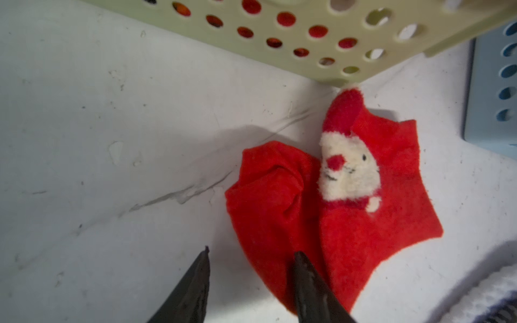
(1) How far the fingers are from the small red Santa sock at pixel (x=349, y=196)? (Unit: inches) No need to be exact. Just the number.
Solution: 2
